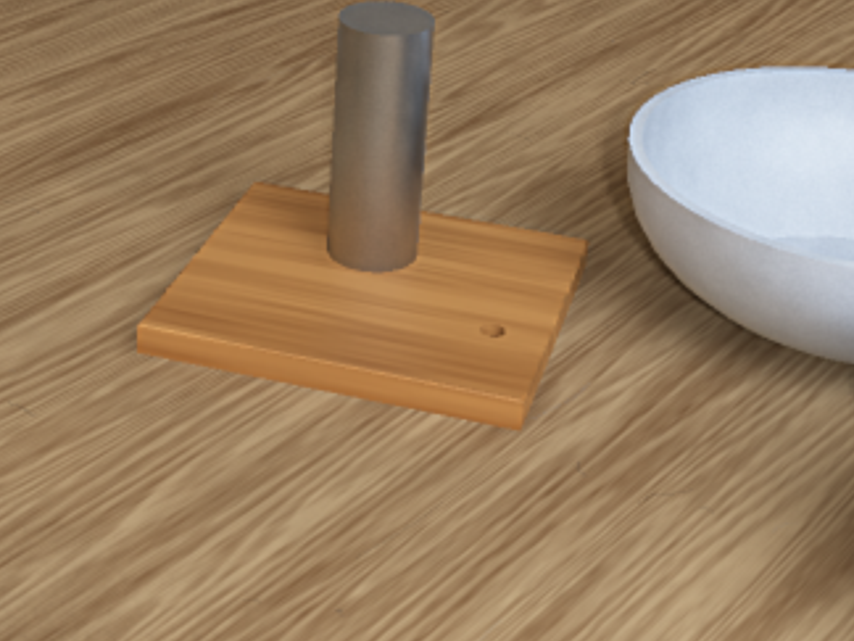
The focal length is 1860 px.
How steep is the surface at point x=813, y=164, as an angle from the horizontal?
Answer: 49 degrees
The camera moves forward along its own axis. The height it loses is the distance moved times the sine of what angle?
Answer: 30 degrees
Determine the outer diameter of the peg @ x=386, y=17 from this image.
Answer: 2.5 centimetres
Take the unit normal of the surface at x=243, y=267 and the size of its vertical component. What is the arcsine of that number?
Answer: 90 degrees
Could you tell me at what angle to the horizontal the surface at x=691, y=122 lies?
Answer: 78 degrees
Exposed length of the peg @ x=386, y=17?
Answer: 6.8 centimetres
